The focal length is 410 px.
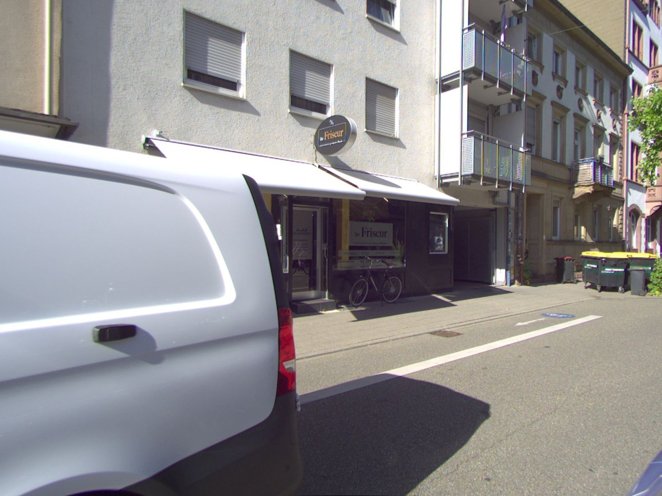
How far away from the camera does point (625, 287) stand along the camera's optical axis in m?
13.8

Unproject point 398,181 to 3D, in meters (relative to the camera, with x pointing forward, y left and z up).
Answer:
(10.13, -1.72, 1.60)

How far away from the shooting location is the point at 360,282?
9.91 metres

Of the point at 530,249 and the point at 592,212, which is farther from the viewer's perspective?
the point at 592,212

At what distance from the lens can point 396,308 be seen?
9.48 metres

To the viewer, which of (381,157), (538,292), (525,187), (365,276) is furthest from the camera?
(525,187)

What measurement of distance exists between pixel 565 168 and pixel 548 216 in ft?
9.12

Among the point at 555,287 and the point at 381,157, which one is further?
the point at 555,287

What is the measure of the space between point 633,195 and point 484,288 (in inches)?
642

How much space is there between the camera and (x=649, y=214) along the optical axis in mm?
24919

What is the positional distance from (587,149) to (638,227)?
30.9 ft

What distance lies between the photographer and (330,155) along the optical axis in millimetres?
9574

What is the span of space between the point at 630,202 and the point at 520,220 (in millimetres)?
12615

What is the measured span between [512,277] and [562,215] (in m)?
5.33

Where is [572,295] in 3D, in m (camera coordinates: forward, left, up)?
(12.64, -7.65, -1.43)

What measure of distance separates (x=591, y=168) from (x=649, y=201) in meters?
11.7

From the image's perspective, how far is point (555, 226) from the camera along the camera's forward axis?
58.7ft

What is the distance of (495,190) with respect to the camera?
13627 millimetres

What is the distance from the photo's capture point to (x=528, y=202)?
16.7 m

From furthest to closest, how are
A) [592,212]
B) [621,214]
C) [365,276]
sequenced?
1. [621,214]
2. [592,212]
3. [365,276]

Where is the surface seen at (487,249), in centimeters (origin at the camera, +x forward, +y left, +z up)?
(1502, -586, -5)

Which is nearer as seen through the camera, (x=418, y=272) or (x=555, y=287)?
(x=418, y=272)

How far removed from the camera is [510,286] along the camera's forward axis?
1383 cm
